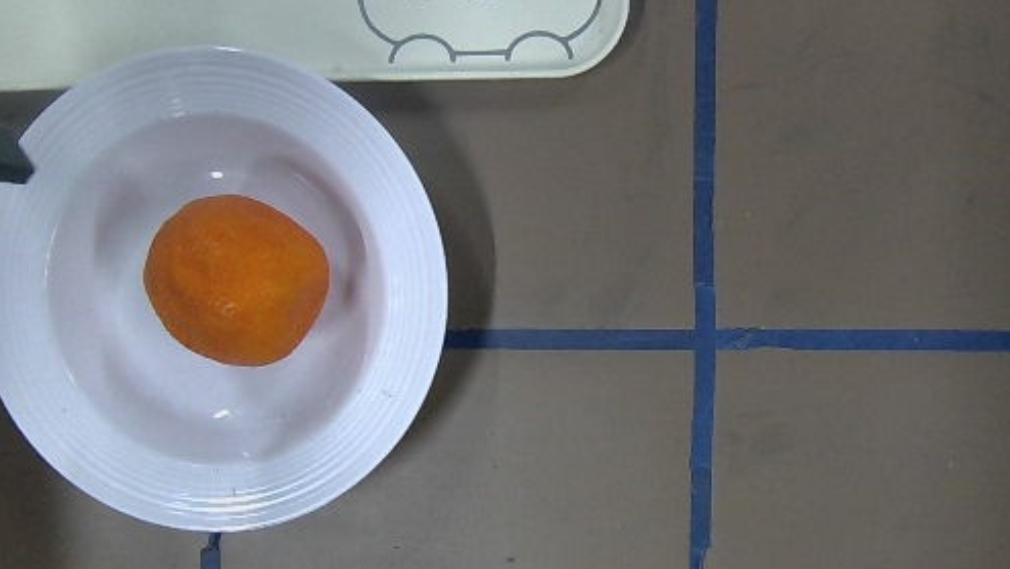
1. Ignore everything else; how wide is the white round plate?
~22.0 centimeters
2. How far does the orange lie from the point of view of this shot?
~39.7 centimeters
